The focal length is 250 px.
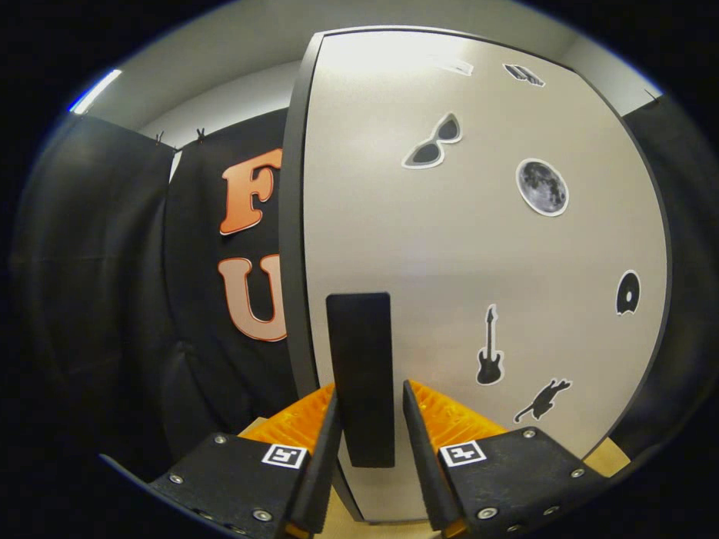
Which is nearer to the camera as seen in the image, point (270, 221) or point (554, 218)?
point (554, 218)

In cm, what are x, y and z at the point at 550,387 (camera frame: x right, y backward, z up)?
(14.8, -13.2, -10.4)

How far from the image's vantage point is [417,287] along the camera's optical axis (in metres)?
0.15

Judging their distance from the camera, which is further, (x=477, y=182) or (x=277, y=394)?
(x=277, y=394)

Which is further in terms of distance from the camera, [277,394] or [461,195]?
[277,394]

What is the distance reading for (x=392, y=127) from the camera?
0.15m

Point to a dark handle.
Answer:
(362, 377)

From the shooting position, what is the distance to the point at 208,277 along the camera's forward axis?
0.77m

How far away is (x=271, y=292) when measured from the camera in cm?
71.6

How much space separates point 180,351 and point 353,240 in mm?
991

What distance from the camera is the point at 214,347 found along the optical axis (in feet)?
2.51

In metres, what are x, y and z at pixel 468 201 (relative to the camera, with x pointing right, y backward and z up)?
(0.069, -0.145, 0.050)

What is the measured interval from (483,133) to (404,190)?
0.277 ft

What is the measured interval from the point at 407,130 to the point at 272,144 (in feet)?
2.56

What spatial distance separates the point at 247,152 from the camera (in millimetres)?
765

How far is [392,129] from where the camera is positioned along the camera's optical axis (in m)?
0.15

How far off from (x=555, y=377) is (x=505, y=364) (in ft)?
0.18

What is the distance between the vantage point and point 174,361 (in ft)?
2.38
